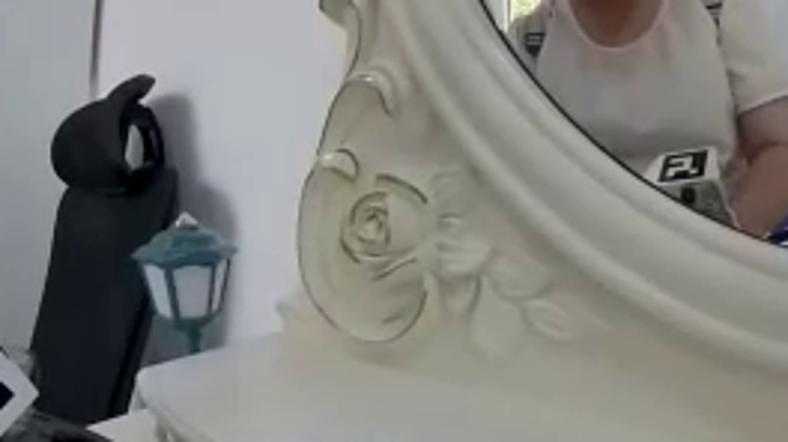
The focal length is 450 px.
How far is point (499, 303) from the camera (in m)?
0.247
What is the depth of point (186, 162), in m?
0.655
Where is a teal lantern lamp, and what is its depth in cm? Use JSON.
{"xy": [183, 264], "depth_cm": 32.5}
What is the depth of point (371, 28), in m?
0.287
